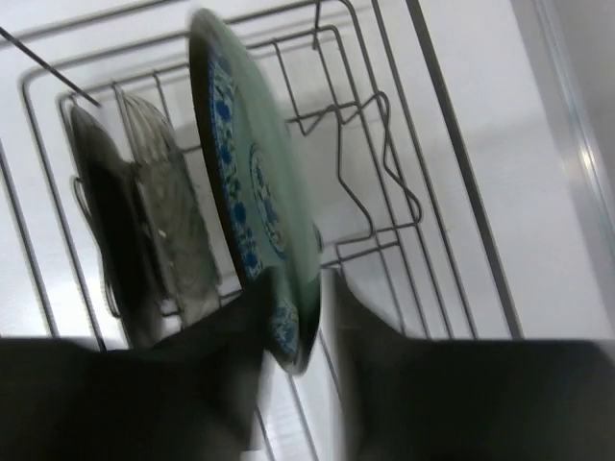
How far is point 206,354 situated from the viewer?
6.5cm

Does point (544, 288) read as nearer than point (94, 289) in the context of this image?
No

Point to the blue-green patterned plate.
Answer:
(250, 162)

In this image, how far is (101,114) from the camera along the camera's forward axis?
11.37 inches

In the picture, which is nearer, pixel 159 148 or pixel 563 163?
pixel 159 148

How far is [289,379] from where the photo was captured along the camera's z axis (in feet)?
0.957

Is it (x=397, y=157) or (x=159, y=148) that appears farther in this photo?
(x=397, y=157)

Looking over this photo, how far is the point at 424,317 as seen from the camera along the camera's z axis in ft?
0.981

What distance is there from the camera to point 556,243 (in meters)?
0.310

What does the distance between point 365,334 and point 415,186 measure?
23.8 cm

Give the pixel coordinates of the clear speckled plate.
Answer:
(169, 211)

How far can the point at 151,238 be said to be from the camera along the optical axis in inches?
6.75

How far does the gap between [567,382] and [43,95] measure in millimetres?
363

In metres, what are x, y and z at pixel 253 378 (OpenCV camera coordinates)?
(-0.016, 0.039, 0.096)

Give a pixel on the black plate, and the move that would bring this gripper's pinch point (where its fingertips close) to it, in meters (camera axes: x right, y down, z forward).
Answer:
(101, 220), offset (-0.081, -0.022, 0.001)

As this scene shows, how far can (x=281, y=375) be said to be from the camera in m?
0.291

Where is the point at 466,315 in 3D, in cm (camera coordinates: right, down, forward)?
(12.1, 7.1, 30.2)

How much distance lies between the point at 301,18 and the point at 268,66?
1.87 inches

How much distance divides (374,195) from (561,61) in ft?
0.668

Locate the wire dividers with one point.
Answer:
(339, 154)

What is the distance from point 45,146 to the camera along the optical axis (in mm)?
285
